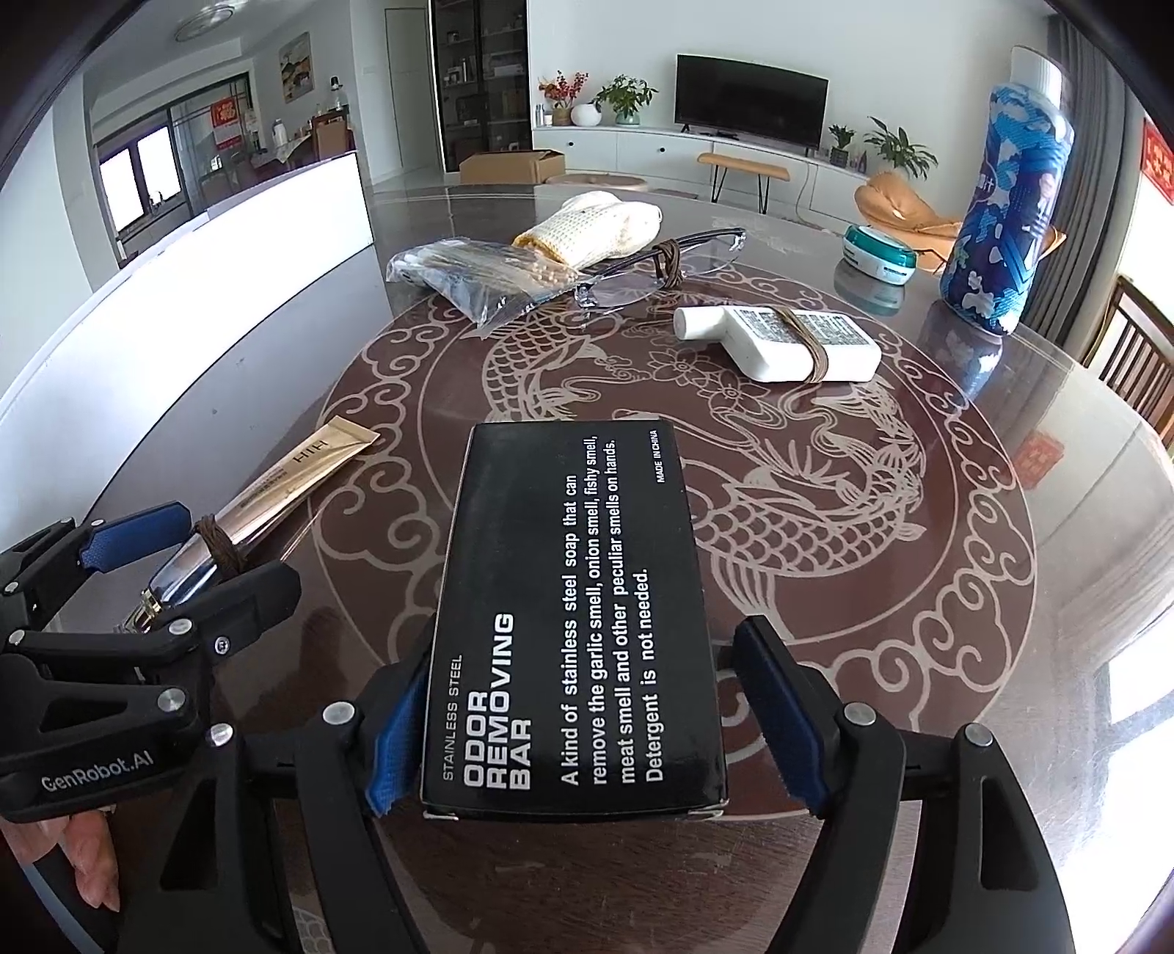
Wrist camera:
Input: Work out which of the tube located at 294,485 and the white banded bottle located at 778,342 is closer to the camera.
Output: the tube
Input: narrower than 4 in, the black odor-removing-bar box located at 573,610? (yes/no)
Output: yes
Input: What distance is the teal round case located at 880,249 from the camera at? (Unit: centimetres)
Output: 29.0 cm
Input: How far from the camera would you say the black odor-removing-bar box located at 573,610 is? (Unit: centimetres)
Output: 9.7 cm
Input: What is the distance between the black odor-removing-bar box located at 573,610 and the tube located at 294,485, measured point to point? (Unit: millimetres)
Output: 125 mm
